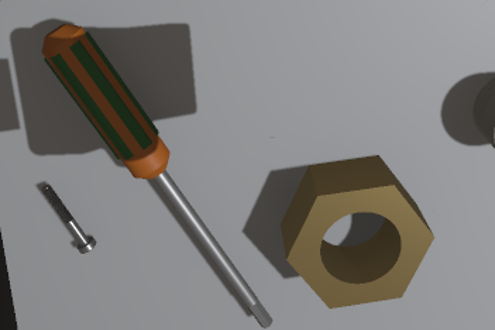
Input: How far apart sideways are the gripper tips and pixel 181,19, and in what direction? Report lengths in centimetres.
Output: Taken left-right from the claw, pixel 181,19 is located 3.5 centimetres to the left.
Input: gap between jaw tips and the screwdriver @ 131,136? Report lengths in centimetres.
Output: From the end effector fingertips to the screwdriver @ 131,136 it is 10.4 centimetres.
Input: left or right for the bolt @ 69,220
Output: Compared with the jaws, the bolt @ 69,220 is off to the left.
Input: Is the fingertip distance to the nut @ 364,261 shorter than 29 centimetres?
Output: yes
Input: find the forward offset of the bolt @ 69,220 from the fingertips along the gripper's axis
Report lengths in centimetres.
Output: Looking down the gripper's axis, the fingertips are behind the bolt @ 69,220 by 9.5 centimetres.
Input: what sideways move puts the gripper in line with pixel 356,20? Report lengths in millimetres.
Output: Measured left/right from the fingertips, pixel 356,20 sits 15 millimetres to the right.
